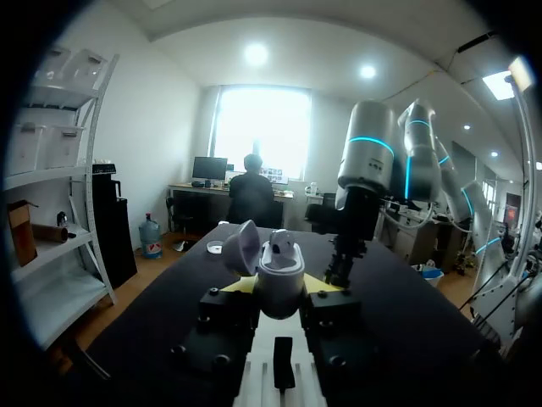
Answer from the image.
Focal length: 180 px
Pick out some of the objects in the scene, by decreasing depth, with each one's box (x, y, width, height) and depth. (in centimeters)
black computer monitor: [192, 157, 35, 24]; 254.3 cm
blue water jug: [139, 213, 24, 46]; 151.1 cm
white round container: [207, 241, 16, 13]; 48.8 cm

